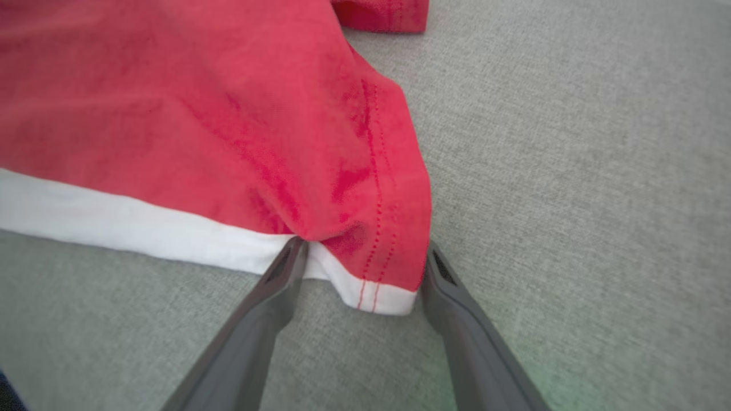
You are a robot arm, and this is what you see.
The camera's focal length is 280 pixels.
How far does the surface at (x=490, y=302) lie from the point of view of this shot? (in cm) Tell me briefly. The depth of the surface at (x=490, y=302) is 8.4 cm.
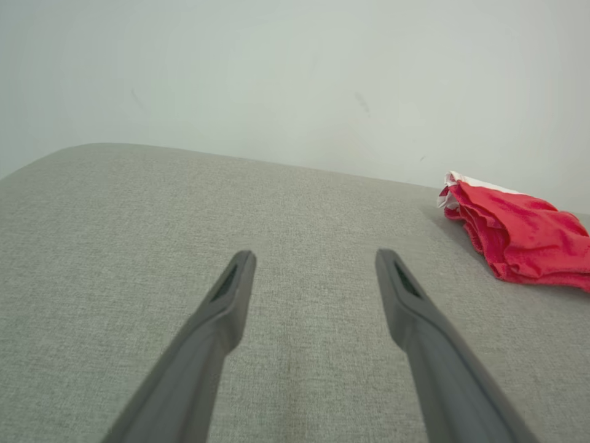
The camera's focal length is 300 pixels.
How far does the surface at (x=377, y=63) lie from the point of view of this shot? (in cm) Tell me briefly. The depth of the surface at (x=377, y=63) is 52.9 cm.
